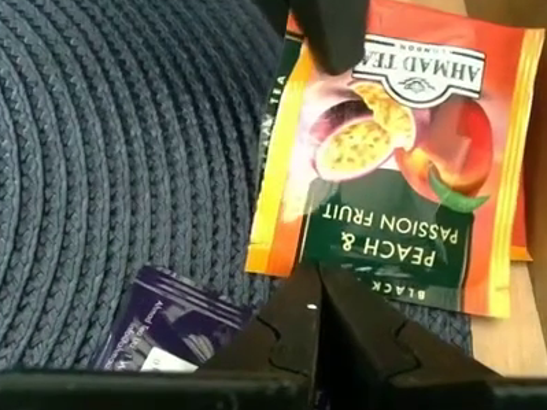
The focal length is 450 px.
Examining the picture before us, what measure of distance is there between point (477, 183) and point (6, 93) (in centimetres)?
11.7

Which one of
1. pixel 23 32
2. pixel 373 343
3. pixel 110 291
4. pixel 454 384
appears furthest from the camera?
pixel 23 32

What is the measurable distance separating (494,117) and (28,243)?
0.361 ft

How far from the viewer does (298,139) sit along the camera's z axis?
0.102m

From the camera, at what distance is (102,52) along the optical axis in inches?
4.67

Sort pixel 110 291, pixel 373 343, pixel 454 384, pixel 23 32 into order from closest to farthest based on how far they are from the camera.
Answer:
pixel 454 384
pixel 373 343
pixel 110 291
pixel 23 32

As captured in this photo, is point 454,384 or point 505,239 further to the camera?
point 505,239

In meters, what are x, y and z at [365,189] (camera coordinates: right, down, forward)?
(0.021, -0.003, 0.101)

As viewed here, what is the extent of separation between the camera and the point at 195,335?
9.4cm

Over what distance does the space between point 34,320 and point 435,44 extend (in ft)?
0.356

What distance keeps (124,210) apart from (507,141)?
3.59 inches

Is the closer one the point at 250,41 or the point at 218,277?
the point at 218,277

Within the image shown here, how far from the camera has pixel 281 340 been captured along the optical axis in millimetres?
64

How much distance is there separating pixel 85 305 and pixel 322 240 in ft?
0.174

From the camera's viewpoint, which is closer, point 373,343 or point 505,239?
point 373,343

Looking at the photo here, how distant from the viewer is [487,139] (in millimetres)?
104

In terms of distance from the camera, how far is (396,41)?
0.105 m

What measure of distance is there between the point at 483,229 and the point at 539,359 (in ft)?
0.114

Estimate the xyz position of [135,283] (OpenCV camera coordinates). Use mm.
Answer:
(-30, 17, 97)

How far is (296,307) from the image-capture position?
0.248 feet

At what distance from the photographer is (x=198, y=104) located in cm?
11.6

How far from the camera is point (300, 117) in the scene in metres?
0.102

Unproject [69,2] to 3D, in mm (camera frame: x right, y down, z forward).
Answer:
(-58, -57, 123)
